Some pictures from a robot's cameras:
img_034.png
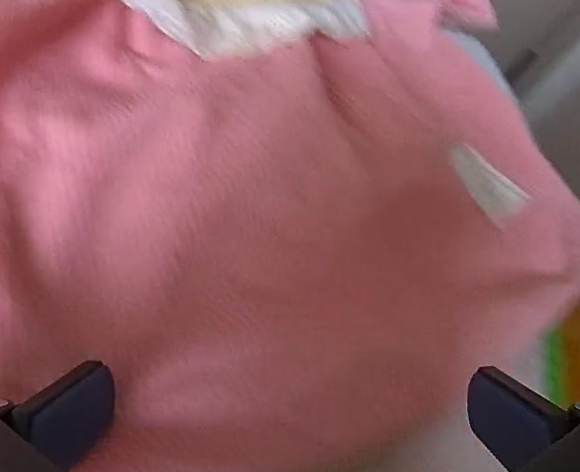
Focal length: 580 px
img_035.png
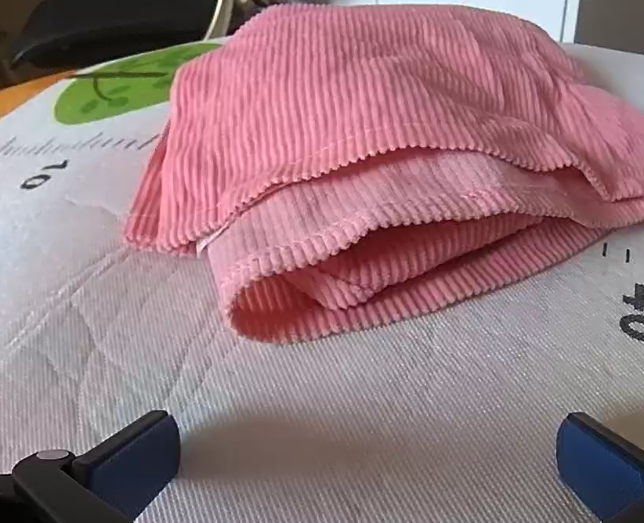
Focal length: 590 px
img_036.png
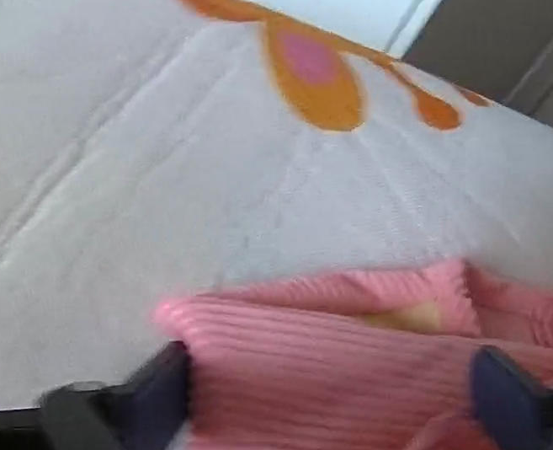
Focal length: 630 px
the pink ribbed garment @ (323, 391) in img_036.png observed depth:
14.6 centimeters
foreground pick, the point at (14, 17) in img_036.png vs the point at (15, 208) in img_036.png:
The point at (15, 208) in img_036.png
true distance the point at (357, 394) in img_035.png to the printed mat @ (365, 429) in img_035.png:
1.3 centimeters
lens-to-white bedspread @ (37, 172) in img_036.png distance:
18.2 centimeters
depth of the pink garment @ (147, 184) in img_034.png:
18.9 centimeters
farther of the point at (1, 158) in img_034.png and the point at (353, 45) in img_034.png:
The point at (353, 45) in img_034.png
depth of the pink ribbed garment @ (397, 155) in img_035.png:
19.0 centimeters
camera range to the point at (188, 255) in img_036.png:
18.5 centimeters
